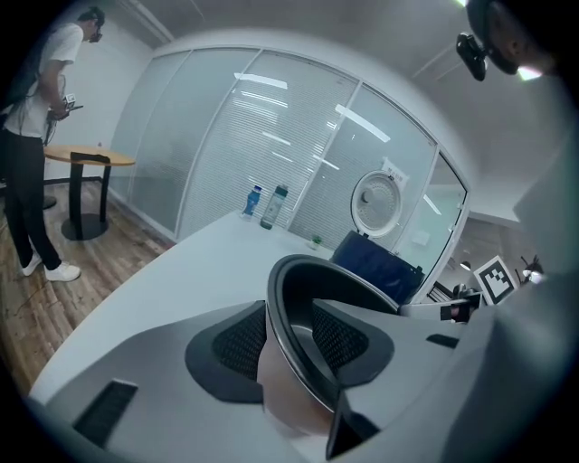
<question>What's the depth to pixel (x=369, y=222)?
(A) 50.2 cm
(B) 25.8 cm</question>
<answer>A</answer>
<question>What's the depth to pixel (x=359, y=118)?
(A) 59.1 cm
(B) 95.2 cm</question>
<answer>B</answer>
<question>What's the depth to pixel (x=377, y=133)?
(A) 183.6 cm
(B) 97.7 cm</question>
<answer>B</answer>
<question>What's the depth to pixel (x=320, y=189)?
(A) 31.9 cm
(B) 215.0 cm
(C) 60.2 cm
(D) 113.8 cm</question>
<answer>D</answer>
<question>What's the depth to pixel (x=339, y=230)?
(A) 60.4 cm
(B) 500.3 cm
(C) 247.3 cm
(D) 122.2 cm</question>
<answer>D</answer>
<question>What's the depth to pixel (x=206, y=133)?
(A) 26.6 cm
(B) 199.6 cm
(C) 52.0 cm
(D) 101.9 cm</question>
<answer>D</answer>
